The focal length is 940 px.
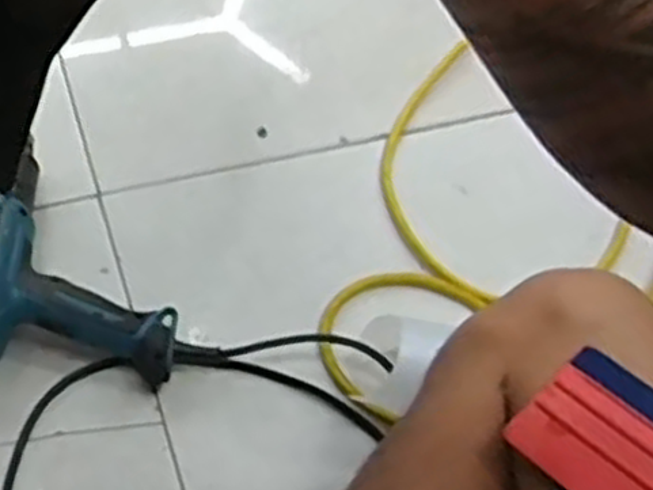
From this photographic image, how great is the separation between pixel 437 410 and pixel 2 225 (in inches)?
14.78

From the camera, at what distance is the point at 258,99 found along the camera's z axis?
925mm

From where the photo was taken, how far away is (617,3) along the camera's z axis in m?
0.246

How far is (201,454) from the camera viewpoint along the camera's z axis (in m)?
0.709

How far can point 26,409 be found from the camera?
0.706 meters

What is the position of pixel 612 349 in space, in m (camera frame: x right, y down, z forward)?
(0.157, 0.060, 0.569)

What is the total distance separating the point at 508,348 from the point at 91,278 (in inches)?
14.74

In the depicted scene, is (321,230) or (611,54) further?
(321,230)

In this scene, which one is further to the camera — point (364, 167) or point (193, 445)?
point (364, 167)

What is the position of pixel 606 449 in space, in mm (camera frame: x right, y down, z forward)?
(145, 109, 531)

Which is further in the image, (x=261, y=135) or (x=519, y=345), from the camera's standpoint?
(x=261, y=135)

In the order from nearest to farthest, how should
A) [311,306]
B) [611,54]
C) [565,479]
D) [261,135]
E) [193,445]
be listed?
[611,54] < [565,479] < [193,445] < [311,306] < [261,135]

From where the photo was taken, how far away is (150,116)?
902 mm

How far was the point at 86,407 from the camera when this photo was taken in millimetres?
716

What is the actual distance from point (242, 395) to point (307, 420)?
5.4 centimetres

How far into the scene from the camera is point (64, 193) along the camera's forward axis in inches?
32.88

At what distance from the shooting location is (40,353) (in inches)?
28.86

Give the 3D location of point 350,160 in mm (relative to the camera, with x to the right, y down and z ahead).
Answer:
(20, -77, 894)

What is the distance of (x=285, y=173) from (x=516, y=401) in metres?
0.383

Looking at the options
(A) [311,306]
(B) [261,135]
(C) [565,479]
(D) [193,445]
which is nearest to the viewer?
(C) [565,479]

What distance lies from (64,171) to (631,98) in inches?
26.06

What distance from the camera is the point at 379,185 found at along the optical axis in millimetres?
874

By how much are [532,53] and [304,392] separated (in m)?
0.515
